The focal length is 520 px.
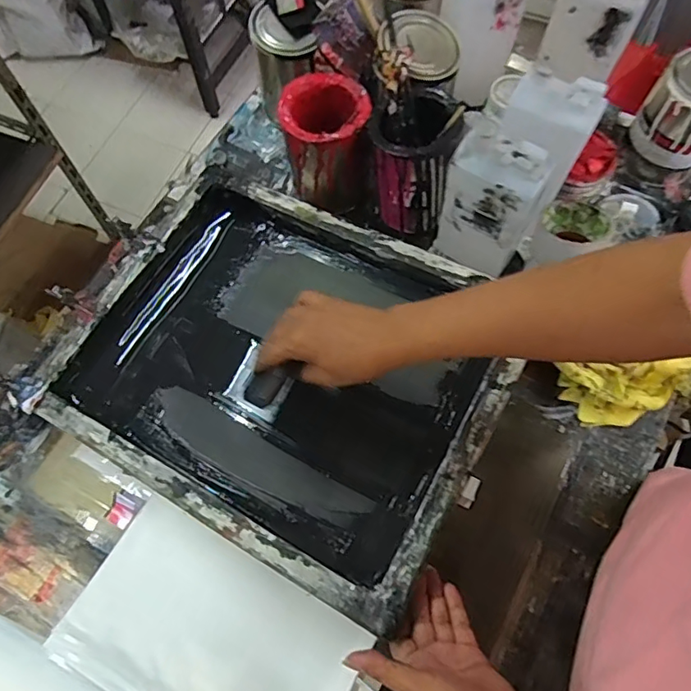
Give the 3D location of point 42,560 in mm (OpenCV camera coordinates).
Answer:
(-346, 246, 594)

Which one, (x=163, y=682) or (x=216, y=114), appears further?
(x=216, y=114)

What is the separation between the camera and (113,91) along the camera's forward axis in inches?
80.82

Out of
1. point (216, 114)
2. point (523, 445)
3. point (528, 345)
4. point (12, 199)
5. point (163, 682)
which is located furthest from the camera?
point (216, 114)

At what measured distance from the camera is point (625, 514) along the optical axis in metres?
0.603

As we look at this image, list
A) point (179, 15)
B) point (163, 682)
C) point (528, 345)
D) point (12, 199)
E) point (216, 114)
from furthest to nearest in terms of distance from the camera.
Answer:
point (216, 114) → point (179, 15) → point (12, 199) → point (163, 682) → point (528, 345)

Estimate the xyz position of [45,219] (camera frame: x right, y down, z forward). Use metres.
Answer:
(-1.054, -0.443, 1.828)

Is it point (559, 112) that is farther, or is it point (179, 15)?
point (179, 15)

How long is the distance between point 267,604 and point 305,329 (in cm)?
32.7

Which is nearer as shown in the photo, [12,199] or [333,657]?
[333,657]

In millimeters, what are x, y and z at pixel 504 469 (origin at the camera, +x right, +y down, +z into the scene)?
(255, 198, 834)

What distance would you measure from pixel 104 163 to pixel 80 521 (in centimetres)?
143.9

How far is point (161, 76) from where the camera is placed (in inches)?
82.44

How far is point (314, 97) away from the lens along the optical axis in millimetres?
645

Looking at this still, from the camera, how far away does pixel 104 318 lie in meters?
0.663

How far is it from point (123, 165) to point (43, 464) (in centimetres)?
138.5

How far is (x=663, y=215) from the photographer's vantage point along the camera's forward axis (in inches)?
28.87

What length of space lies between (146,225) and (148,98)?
4.226ft

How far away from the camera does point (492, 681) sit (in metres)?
0.446

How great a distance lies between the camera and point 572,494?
2.010ft

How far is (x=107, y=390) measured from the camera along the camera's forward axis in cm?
64.8

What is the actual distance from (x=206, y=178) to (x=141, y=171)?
1.205m
